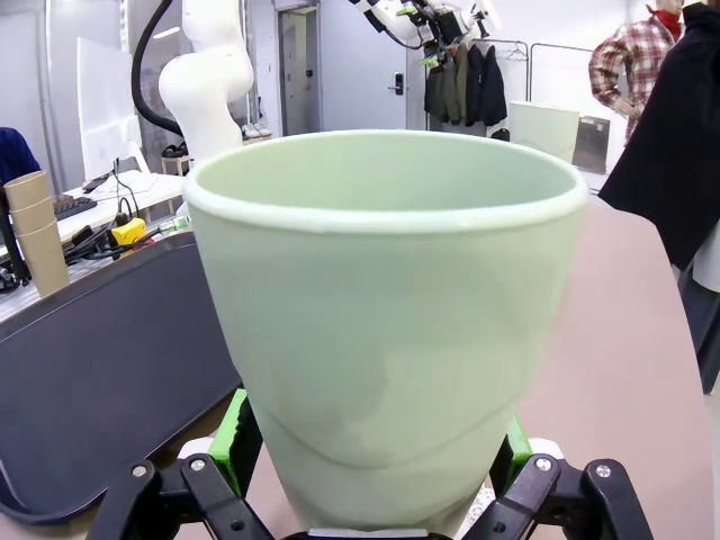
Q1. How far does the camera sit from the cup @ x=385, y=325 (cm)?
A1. 5.8 centimeters.

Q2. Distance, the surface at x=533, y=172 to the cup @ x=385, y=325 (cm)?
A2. 5.8 centimeters.

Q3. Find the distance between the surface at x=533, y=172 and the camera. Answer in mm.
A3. 89 millimeters.

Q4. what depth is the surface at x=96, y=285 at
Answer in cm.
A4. 36.7 centimeters.

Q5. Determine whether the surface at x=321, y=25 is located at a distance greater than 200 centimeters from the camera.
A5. Yes.

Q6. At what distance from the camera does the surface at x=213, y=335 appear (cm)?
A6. 29.5 centimeters.

